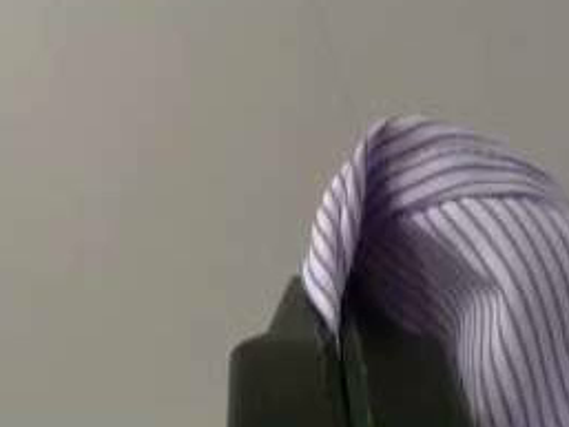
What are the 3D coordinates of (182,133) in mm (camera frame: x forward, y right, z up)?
(714, -100, 57)

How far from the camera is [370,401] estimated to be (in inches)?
4.67

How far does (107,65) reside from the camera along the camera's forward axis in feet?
2.45

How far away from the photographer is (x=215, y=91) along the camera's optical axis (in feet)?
2.25

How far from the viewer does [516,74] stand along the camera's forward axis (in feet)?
1.83

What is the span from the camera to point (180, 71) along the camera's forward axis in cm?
69.9

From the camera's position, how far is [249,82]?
66.5 cm

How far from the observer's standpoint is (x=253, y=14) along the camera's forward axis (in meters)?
0.65

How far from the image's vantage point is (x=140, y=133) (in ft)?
2.44

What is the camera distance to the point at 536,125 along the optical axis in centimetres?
56.0
